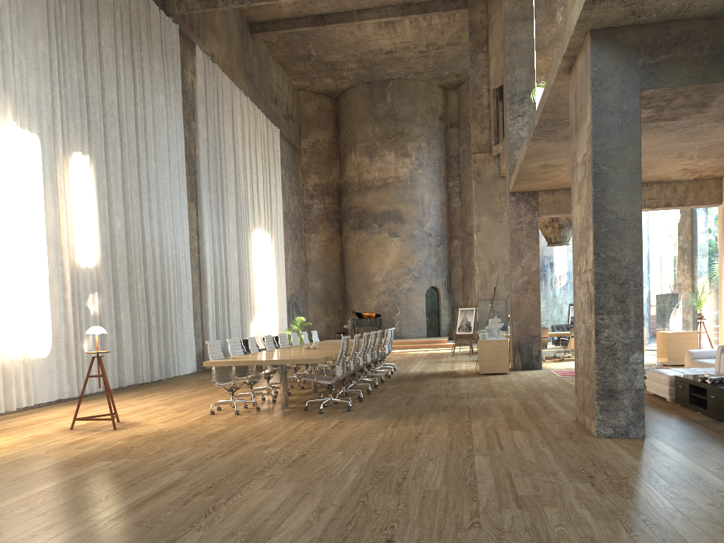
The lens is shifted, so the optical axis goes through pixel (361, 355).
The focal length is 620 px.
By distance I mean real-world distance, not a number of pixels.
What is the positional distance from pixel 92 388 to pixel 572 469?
9293mm

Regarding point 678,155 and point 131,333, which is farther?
point 131,333

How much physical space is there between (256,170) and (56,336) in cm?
1232

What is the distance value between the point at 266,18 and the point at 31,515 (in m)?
21.0

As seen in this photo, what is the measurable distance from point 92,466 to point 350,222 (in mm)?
23820

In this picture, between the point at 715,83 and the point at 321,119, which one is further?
the point at 321,119

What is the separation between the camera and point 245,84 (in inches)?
817

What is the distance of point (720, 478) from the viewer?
4.45m

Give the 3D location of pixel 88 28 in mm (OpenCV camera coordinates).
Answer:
(-5104, -6089, 11574)

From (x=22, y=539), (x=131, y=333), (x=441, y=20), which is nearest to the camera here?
(x=22, y=539)

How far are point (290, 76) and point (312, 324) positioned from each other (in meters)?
10.6

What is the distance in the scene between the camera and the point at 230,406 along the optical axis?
9385 millimetres

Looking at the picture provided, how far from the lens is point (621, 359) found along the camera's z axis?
5942mm

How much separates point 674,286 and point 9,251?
31101 millimetres

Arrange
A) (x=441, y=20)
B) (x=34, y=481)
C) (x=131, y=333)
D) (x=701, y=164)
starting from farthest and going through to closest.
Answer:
(x=441, y=20) → (x=131, y=333) → (x=701, y=164) → (x=34, y=481)

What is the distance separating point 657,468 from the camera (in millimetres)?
4789

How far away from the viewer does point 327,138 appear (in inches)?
1122

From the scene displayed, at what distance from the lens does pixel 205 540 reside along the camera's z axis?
3.57 meters

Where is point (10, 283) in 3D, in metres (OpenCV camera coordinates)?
(-5.34, -1.10, 9.45)

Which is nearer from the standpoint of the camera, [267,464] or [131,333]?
[267,464]

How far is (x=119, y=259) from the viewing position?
12478 mm

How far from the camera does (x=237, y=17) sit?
20124 millimetres

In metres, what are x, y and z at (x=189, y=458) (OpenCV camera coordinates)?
(-1.62, 0.96, 5.81)
